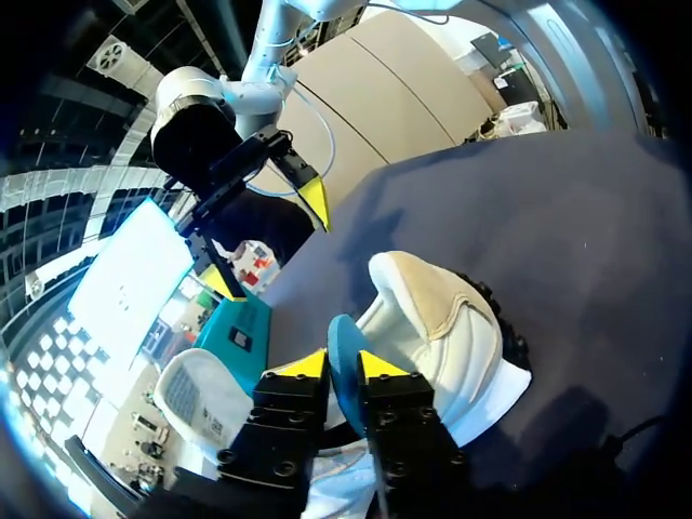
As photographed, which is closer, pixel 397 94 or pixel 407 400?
pixel 407 400

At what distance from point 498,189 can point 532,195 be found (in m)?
0.059

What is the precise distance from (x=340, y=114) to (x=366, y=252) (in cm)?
194.7

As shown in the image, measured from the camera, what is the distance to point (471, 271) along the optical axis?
0.670 feet

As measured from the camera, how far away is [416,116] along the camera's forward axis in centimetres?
190.9

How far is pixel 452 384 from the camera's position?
7.4cm

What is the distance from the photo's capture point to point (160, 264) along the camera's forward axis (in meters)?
1.150

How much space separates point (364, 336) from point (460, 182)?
31.8 cm

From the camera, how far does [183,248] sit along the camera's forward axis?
1.279 metres

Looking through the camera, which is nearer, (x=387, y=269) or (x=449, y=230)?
(x=387, y=269)

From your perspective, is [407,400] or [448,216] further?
[448,216]

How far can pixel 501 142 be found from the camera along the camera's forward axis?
0.961 ft

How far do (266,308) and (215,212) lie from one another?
1.714 feet

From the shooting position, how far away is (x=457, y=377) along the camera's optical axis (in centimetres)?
7.5

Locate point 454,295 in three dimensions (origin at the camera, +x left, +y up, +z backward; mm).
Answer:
(-48, -13, -90)

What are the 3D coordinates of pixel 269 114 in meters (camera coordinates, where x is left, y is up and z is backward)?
(0.115, 0.234, -0.286)

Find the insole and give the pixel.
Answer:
(343, 350)

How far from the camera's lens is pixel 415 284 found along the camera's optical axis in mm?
88
